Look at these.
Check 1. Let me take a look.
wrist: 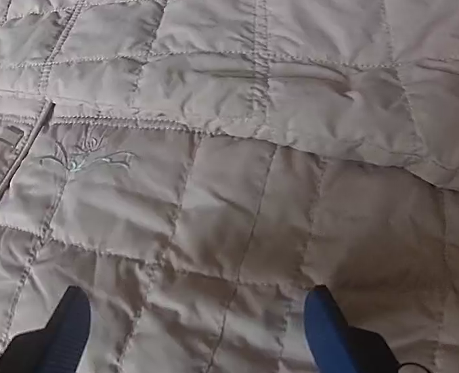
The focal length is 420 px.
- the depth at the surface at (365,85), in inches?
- 5.8 in
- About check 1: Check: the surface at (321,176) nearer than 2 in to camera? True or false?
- false
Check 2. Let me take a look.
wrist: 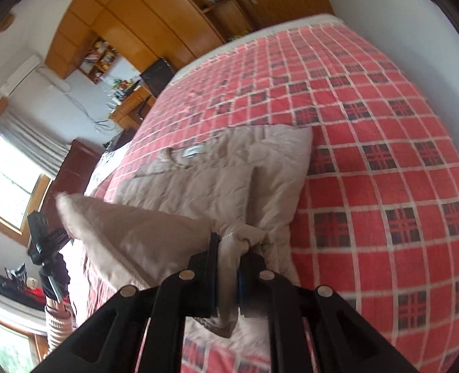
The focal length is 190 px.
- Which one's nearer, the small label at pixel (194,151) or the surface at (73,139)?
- the small label at pixel (194,151)
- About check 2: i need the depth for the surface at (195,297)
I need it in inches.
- 2.7 in
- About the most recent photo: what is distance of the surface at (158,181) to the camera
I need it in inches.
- 14.5 in
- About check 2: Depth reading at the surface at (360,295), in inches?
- 5.4 in
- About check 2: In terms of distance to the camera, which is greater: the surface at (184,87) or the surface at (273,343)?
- the surface at (184,87)
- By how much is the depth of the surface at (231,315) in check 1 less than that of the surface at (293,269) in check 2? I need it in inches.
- 1.7 in
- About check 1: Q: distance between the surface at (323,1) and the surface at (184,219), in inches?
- 4.4 in
